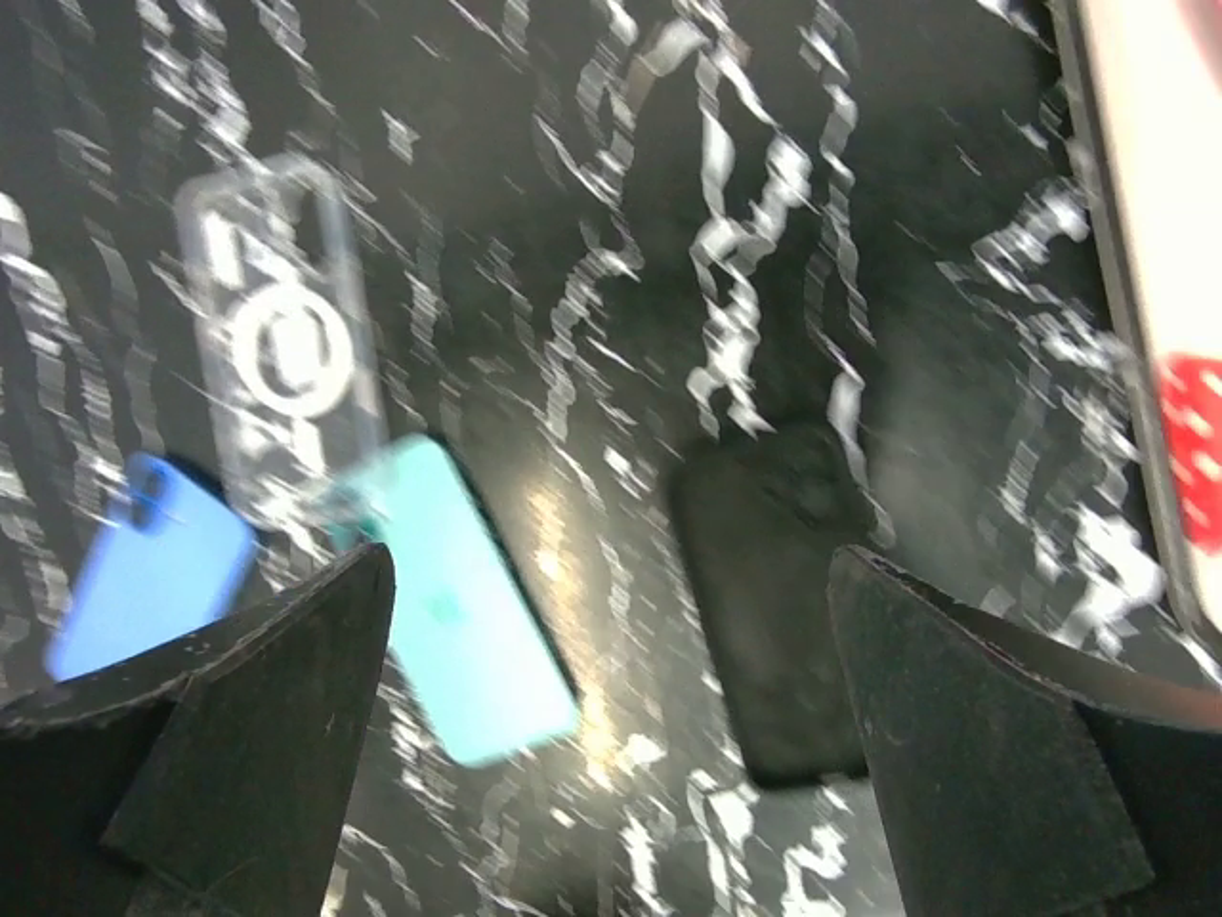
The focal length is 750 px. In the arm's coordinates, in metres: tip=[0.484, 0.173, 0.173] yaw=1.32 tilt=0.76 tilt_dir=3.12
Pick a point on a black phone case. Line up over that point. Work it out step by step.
Black phone case: at (770, 505)
Spot straight below the gripper: (699, 460)
Gap right in the image ≈ 0.028 m
Gap up in the image ≈ -0.019 m
Image right, in the arm's axes = (cos(yaw), sin(yaw)) = (cos(1.32), sin(1.32)) = (0.248, 0.969)
Image up, in the arm's axes = (-sin(yaw), cos(yaw)) = (-0.969, 0.248)
Move = gap right × image right + gap up × image up = 0.028 × (0.248, 0.969) + (-0.019) × (-0.969, 0.248) = (0.025, 0.022) m
Target = tip + move = (0.484, 0.173) + (0.025, 0.022) = (0.509, 0.195) m
Length of the move = √(0.025² + 0.022²) = 0.033 m
Lined up before moving (within 0.02 m)? 0.033 ≥ 0.02, so no
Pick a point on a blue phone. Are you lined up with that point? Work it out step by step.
Blue phone: at (468, 644)
Spot straight below the gripper: (699, 460)
Gap right in the image ≈ -0.104 m
Gap up in the image ≈ -0.086 m
Image right, in the arm's axes = (cos(yaw), sin(yaw)) = (cos(1.32), sin(1.32)) = (0.248, 0.969)
Image up, in the arm's axes = (-sin(yaw), cos(yaw)) = (-0.969, 0.248)
Move = gap right × image right + gap up × image up = -0.104 × (0.248, 0.969) + (-0.086) × (-0.969, 0.248) = (0.058, -0.122) m
Target = tip + move = (0.484, 0.173) + (0.058, -0.122) = (0.542, 0.051) m
Length of the move = √(0.058² + (-0.122)²) = 0.135 m
Lined up (within 0.02 m)? 0.135 ≥ 0.02, so no
